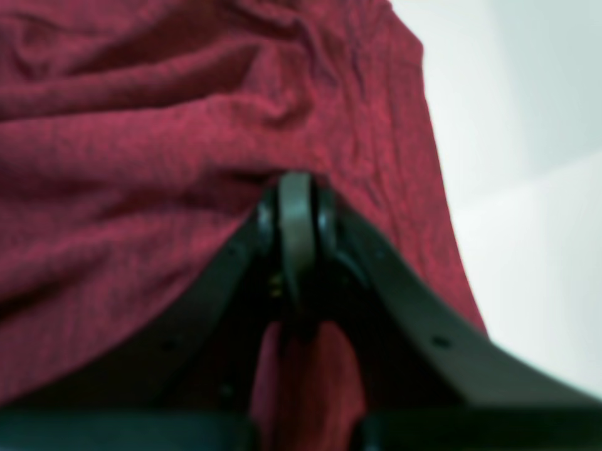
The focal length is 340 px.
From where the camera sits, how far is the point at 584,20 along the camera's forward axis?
0.558 feet

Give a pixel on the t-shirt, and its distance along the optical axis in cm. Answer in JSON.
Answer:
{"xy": [95, 157], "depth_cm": 10.9}

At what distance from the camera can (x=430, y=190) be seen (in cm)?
13.2

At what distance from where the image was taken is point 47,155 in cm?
10.8

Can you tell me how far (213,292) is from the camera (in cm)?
7.0

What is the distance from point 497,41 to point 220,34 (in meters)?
0.125

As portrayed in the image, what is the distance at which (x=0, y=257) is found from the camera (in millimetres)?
104

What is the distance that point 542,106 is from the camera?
0.153 m

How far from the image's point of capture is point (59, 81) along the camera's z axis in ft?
0.384

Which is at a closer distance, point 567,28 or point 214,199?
point 214,199

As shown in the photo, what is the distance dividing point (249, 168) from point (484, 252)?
0.095 meters

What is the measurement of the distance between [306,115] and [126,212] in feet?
0.234

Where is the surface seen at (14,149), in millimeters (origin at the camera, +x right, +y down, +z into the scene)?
(-88, -23, 107)

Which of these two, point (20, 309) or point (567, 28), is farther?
point (567, 28)

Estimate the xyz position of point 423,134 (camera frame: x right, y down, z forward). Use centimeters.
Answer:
(5.0, -3.7, 13.8)

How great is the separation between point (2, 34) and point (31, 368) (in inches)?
4.37

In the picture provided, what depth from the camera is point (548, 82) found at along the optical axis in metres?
0.156
